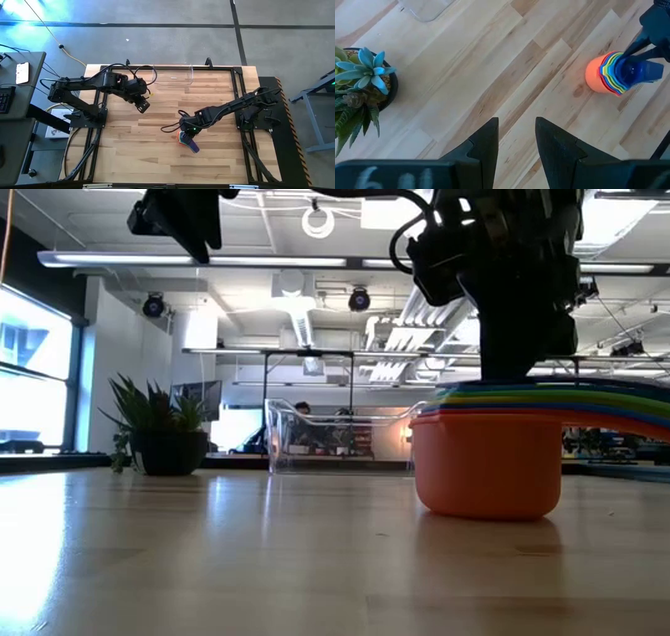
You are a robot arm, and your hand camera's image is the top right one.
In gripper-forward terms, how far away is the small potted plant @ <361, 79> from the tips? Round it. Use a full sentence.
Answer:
The along-axis distance from the fingertips to the small potted plant @ <361, 79> works out to 0.11 m.
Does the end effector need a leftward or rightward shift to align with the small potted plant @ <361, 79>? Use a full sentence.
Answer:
To grasp the small potted plant @ <361, 79>, the jaws have to slide left.
